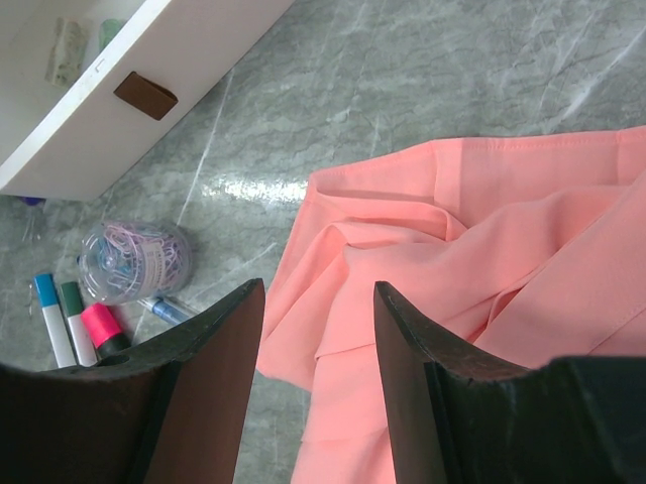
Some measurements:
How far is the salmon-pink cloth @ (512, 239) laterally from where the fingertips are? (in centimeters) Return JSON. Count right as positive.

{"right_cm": 10.0}

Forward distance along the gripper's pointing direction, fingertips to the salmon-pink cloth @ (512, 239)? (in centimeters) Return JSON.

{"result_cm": 5.3}

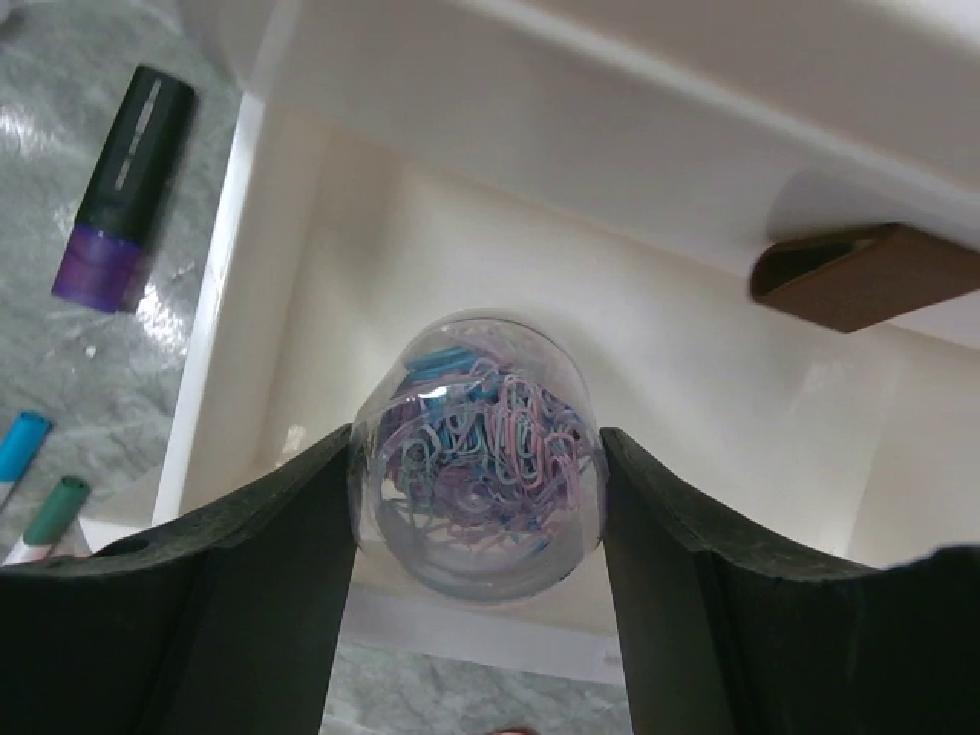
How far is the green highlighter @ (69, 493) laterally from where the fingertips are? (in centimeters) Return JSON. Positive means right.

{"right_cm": -18.8}

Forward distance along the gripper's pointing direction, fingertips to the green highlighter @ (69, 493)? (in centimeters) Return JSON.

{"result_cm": 4.3}

